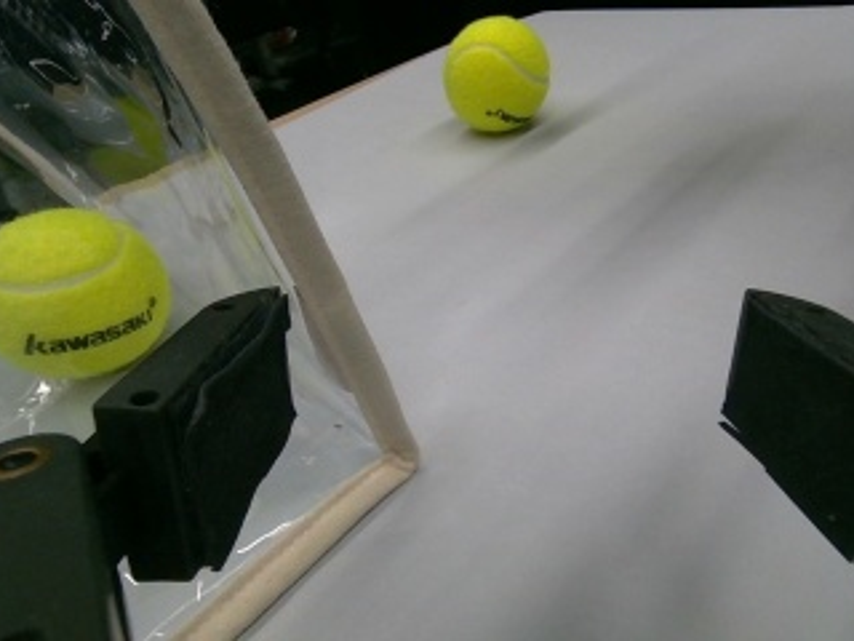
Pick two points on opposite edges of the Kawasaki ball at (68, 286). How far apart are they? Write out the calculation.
Actual size ≈ 6.3 cm
Edge pixels: (68, 209), (68, 377)
Size in the image = 377 - 209 = 168 px
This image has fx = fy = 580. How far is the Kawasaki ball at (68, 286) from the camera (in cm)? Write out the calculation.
Depth = focal length × actual size / size in the image = 580 × 6.3 / 168 = 21.8 cm
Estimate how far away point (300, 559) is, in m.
0.15
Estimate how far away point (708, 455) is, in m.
0.16
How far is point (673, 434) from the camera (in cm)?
17.1
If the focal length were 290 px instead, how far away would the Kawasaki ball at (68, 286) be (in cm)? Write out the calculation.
Depth = focal length × actual size / size in the image = 290 × 6.3 / 168 = 10.9 cm
